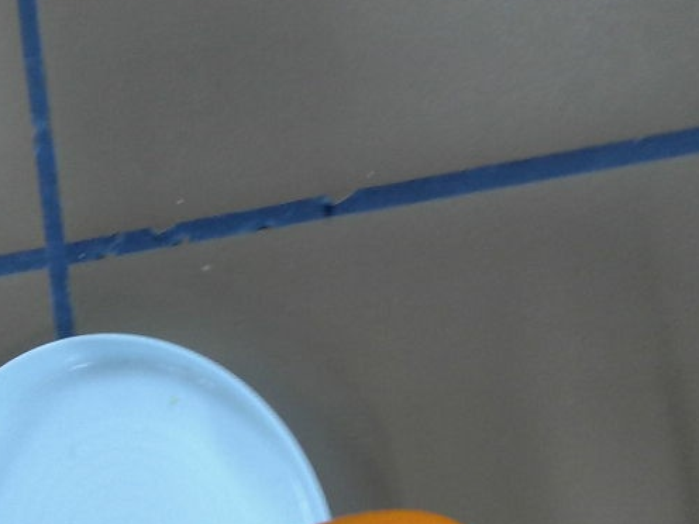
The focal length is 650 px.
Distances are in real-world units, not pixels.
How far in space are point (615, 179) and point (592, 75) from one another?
0.138 feet

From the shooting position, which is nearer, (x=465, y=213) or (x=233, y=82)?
(x=465, y=213)

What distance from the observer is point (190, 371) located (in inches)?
10.27

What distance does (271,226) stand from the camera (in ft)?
0.904

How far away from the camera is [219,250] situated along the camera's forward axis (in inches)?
10.96

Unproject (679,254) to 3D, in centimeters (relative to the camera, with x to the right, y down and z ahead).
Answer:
(12.3, -0.3, 24.8)

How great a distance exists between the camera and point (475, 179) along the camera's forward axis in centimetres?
26.3

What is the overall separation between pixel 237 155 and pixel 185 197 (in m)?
0.030

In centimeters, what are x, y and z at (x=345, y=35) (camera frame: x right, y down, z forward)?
(-0.2, -9.6, 27.8)

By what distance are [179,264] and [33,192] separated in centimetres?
8.1

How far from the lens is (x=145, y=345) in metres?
0.261

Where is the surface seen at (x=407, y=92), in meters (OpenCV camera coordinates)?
(0.024, -0.070, 0.271)

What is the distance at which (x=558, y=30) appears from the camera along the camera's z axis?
0.263 m

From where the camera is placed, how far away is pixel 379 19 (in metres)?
0.276

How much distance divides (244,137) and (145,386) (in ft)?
0.377

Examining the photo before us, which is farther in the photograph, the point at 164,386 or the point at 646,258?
the point at 164,386

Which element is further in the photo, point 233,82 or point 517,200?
point 233,82

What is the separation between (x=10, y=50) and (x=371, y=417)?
0.240 m

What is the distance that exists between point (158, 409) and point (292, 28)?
6.79 inches

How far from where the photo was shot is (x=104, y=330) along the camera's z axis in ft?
0.931

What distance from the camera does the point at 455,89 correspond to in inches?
10.55
